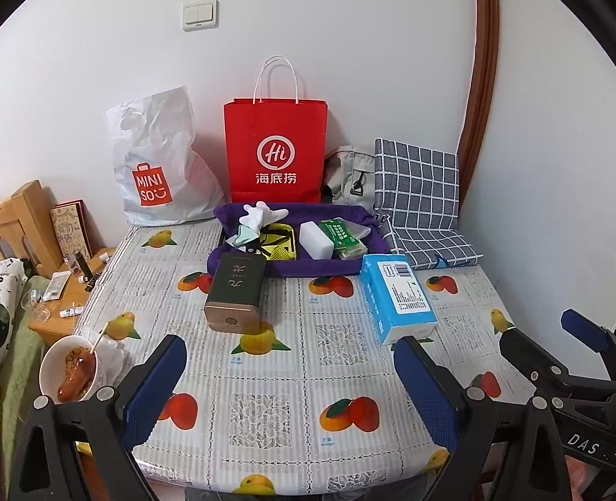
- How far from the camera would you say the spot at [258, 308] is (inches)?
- 14.2 inches.
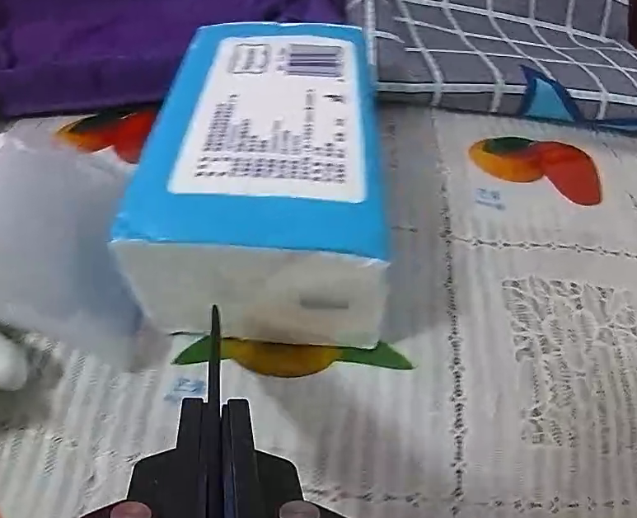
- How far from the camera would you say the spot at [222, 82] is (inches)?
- 8.0 inches.
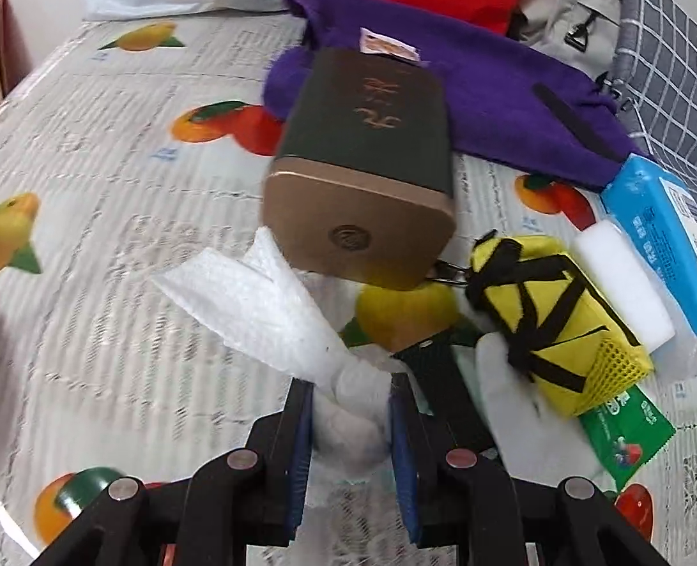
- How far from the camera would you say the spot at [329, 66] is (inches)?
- 7.5 inches.
